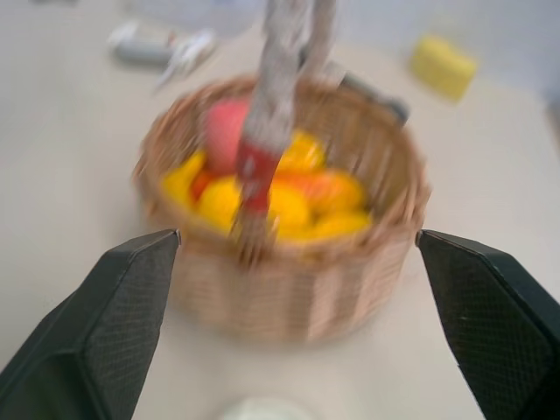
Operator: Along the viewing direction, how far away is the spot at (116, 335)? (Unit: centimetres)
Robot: Depth: 6.3cm.
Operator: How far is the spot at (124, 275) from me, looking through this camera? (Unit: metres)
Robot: 0.067m.
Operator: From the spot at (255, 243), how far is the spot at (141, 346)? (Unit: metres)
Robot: Somewhere around 0.089m.
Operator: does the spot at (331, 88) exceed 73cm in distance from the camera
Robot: no
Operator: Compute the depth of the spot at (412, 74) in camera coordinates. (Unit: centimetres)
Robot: It's about 55.3cm away.
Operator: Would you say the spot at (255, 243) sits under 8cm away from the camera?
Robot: no
